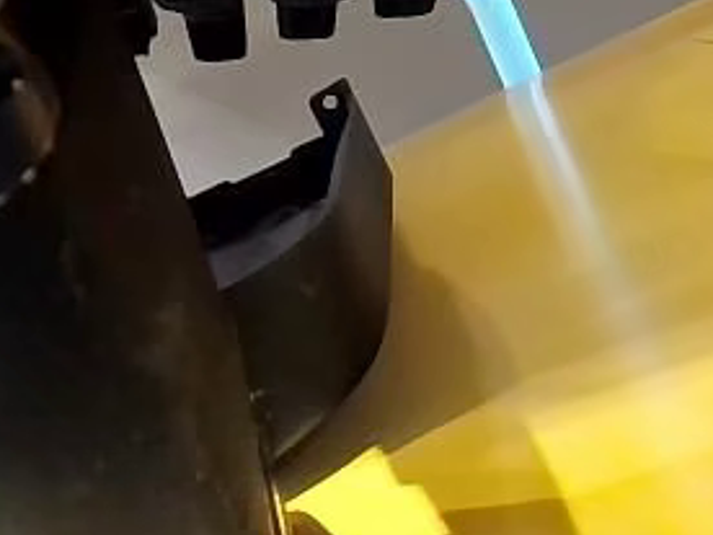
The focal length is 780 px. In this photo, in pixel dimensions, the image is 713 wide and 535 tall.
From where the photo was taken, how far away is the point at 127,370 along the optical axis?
0.066m

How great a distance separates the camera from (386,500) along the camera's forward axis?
12.9cm

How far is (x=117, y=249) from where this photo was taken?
2.48 inches

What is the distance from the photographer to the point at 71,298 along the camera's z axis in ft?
0.195

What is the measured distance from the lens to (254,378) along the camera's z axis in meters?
0.135

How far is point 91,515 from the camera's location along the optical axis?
0.072 m

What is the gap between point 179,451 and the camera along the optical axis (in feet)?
0.241

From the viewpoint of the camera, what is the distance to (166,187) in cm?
7.0
